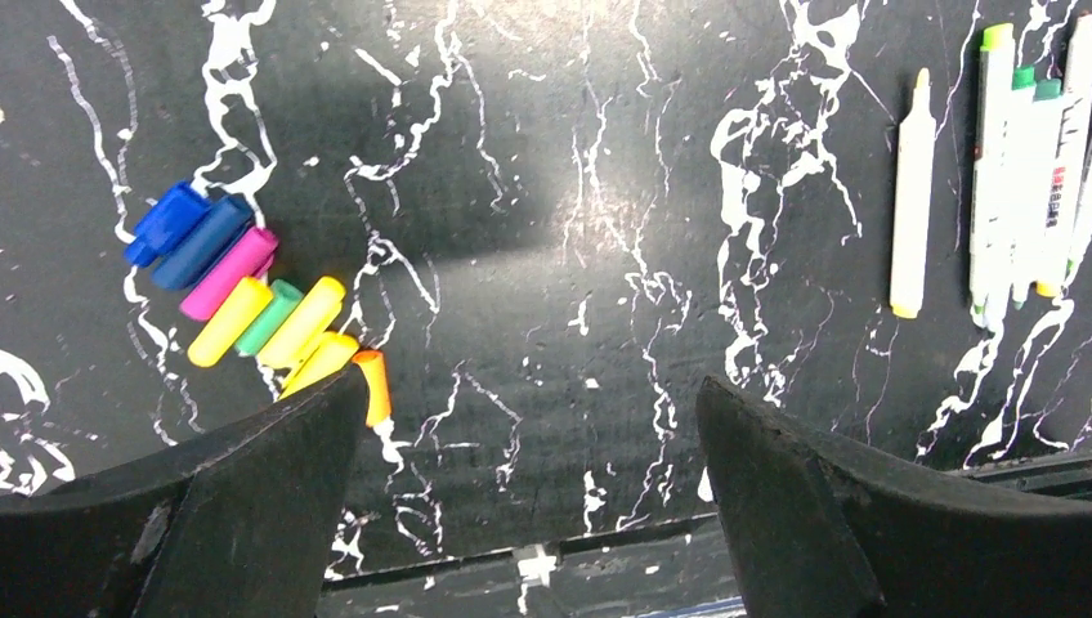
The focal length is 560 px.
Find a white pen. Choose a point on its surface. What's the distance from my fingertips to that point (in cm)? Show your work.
Where the fingertips would meet: pixel (528, 384), depth ≈ 14.9 cm
White pen: pixel (920, 125), depth ≈ 23.0 cm
Ahead = object depth − fingertip depth = 23.0 − 14.9 = 8.1 cm
Right of the fingertips ≈ 16.2 cm
Down from the fingertips ≈ -9.8 cm
Distance = √(ahead² + right² + down²) = √(8.1² + 16.2² + (-9.8)²) = 20.6 cm
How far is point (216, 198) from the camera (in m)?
0.201
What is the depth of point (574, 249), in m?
0.233
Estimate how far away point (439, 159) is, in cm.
20.9
